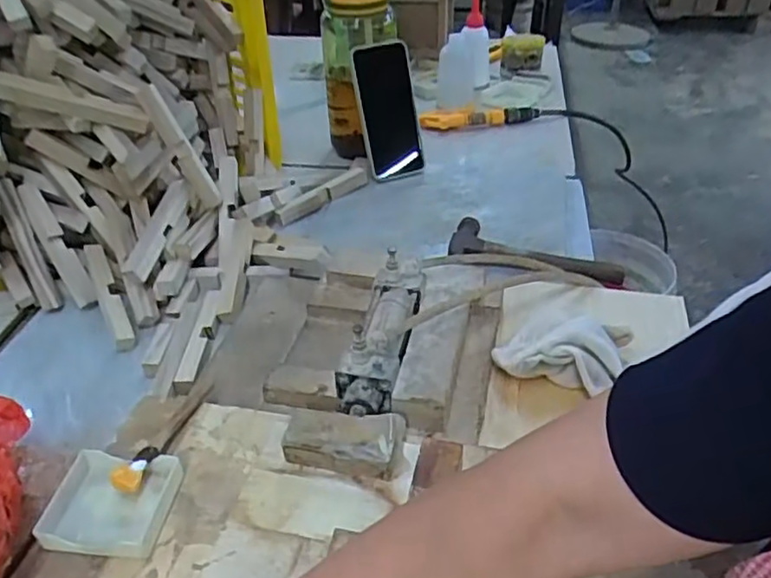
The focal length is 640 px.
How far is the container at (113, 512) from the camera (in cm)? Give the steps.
Opposite edges: (32, 533), (182, 464)
Actual size ≈ 11.2 cm
Size in pixels = √((182 − 32)² + (533 − 464)²) = 165 px
Distance = focal length × actual size / size in pixels = 640 × 11.2 / 165 = 43.4 cm
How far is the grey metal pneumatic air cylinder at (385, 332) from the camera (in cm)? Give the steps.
Opposite edges: (397, 252), (350, 414)
Actual size ≈ 13.9 cm
Size in pixels = √((397 − 350)² + (414 − 252)²) = 169 px
Distance = focal length × actual size / size in pixels = 640 × 13.9 / 169 = 52.6 cm
